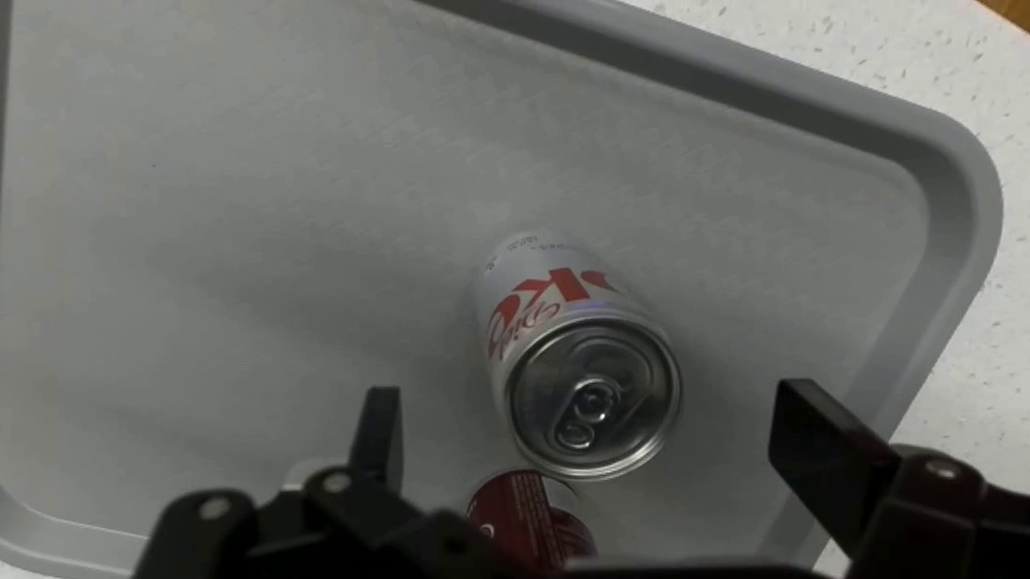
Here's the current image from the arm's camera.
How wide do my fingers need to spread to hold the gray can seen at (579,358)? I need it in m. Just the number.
0.050

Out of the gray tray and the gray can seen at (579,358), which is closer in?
gray can

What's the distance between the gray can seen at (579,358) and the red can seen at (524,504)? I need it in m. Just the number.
0.126

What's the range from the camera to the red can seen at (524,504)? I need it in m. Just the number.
0.303

